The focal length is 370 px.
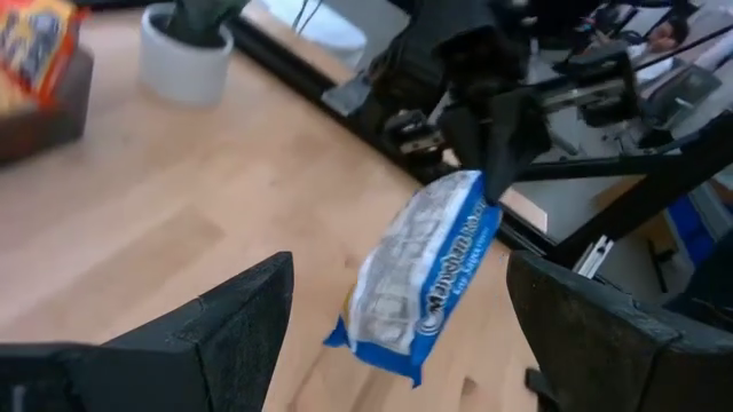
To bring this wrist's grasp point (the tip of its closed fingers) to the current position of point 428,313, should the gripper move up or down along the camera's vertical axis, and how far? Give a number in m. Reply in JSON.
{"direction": "down", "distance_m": 0.035}

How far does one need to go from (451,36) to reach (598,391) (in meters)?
0.245

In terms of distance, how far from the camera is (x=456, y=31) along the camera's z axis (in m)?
0.256

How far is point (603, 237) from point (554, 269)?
500 mm

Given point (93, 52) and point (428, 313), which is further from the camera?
point (93, 52)

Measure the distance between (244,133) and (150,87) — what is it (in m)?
0.119

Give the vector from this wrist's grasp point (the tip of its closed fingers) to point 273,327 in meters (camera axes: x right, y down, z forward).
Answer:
(-0.033, 0.009, -0.021)

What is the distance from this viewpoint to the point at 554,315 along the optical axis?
84 millimetres

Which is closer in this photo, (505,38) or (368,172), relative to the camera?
(505,38)

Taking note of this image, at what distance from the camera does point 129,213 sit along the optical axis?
0.332m

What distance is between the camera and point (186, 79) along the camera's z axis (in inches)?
16.94

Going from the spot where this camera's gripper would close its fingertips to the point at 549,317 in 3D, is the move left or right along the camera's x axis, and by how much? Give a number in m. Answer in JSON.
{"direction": "right", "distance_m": 0.032}

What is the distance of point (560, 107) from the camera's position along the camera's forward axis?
0.260 metres

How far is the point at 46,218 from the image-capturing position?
296mm

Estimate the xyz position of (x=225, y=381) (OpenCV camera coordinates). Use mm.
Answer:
(-26, 31, 67)

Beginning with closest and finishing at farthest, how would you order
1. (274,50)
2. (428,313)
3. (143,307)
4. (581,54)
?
(428,313) → (581,54) → (143,307) → (274,50)

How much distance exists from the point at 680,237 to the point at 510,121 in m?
2.747

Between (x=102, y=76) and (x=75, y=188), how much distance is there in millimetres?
173

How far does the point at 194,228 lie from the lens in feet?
1.153

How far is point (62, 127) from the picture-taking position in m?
0.329

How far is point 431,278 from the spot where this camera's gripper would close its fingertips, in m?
0.092

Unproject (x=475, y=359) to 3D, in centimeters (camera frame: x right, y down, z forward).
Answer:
(11.6, 16.4, 40.4)

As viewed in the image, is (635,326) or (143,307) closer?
(635,326)

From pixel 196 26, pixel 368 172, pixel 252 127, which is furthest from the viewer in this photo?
pixel 368 172

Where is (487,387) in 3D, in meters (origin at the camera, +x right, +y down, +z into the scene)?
(0.124, 0.187, 0.387)

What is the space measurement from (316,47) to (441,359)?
1.964ft

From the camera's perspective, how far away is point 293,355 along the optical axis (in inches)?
12.46
